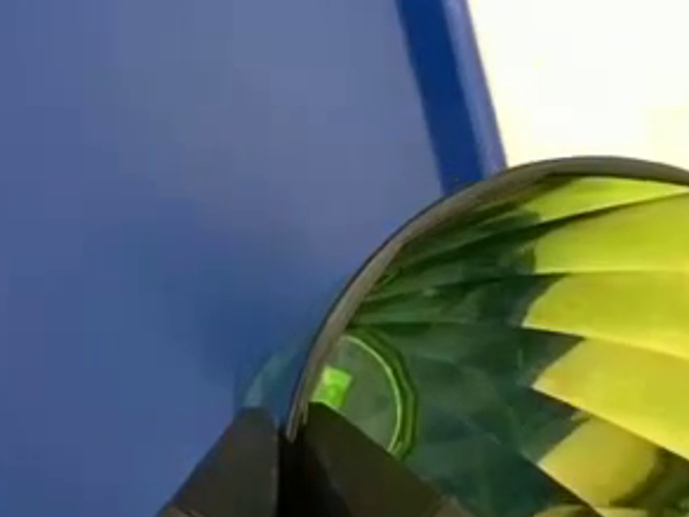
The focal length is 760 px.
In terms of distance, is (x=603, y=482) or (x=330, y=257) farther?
(x=330, y=257)

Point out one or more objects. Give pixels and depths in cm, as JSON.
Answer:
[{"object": "olive-green cup", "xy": [619, 388], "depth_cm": 14.3}]

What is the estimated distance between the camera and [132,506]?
0.304 meters

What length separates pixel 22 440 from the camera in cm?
29.4

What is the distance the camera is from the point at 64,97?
29.6 cm

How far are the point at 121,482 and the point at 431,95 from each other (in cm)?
20.6

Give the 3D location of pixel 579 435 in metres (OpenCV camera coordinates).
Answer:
(0.041, 0.032, 0.145)

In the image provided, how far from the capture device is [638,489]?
0.143 meters

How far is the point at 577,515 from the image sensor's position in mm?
144

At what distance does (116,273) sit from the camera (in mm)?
301

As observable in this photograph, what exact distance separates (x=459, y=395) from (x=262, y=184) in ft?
0.592

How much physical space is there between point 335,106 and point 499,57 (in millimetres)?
72

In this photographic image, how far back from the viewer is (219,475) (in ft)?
0.258

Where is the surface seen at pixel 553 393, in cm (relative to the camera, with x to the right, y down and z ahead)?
(3.7, 2.5, 14.6)

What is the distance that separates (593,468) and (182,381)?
0.198 metres

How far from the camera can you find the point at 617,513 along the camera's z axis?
5.62 inches

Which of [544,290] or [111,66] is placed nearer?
[544,290]
